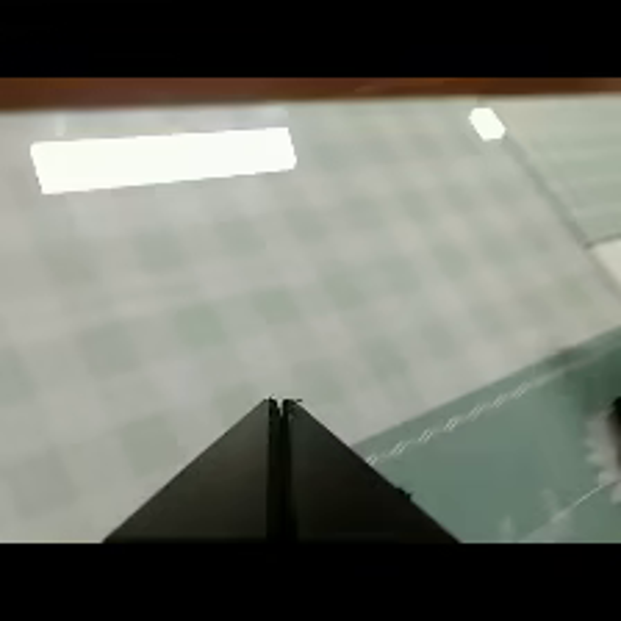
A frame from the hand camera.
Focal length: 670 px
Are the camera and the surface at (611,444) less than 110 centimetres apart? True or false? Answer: true
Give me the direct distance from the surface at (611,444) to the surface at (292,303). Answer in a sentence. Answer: The segment joining the surface at (611,444) and the surface at (292,303) has a length of 35.8 centimetres.
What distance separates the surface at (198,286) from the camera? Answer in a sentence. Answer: The surface at (198,286) has a depth from the camera of 53.9 centimetres.
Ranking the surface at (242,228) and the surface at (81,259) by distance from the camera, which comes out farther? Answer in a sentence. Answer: From the camera's viewpoint, the farther of the surface at (242,228) and the surface at (81,259) is the surface at (242,228).
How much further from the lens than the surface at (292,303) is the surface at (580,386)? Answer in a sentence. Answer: The extra depth of the surface at (580,386) over the surface at (292,303) is 11.0 centimetres.
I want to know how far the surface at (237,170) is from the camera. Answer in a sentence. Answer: From the viewpoint of this photo, the surface at (237,170) is 60.3 centimetres away.
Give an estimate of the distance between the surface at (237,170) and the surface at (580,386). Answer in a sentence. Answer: The distance of the surface at (237,170) from the surface at (580,386) is about 40.9 centimetres.
